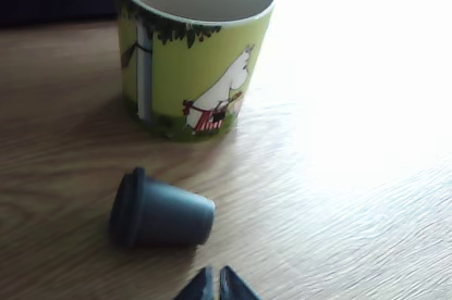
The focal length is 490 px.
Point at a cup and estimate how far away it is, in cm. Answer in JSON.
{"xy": [195, 5], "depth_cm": 29.4}
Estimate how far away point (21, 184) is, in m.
0.247
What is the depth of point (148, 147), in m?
0.275
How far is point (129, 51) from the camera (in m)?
0.254
